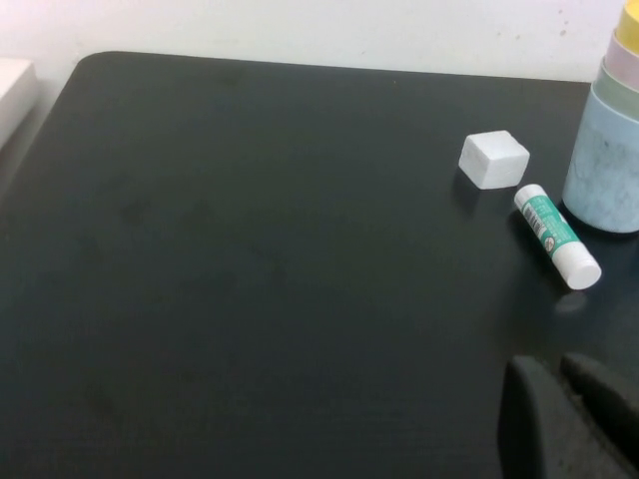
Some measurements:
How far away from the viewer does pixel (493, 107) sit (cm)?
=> Approx. 56 centimetres.
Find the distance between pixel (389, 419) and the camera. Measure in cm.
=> Approx. 28 centimetres.
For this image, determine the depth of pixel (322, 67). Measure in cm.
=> Approx. 59 centimetres.
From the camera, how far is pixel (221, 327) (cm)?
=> Approx. 32 centimetres.
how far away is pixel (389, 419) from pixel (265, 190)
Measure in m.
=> Approx. 0.19 metres.
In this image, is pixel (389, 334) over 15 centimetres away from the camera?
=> Yes.
